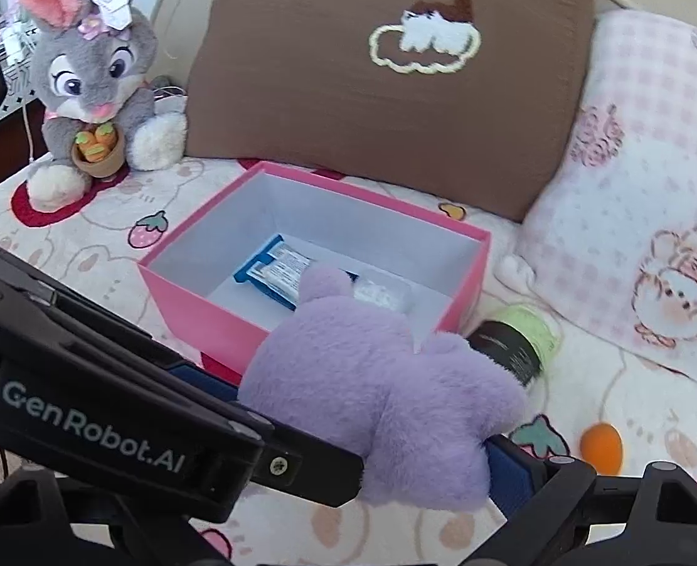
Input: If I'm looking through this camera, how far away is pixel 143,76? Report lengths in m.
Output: 0.620 metres.
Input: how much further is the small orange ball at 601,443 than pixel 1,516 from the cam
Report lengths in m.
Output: 0.276 metres.
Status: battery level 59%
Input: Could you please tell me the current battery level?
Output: It is 59%.
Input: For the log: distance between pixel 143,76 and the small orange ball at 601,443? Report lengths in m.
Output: 0.748 metres.
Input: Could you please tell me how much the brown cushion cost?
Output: Sorry, the photo doesn't show that.
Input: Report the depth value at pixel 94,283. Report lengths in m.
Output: 0.538 metres.
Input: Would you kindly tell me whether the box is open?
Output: Yes, the box is open.
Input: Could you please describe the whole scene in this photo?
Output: A black gripper is holding a fluffy purple plush toy in front of an open pink box with a few packaged items inside. The box rests on a pale patterned fabric, with a brown cushion and a pink-and-white pillow behind it. A grey toy rabbit sits at the upper left, and a green-and-black item and a small orange object lie to the right.
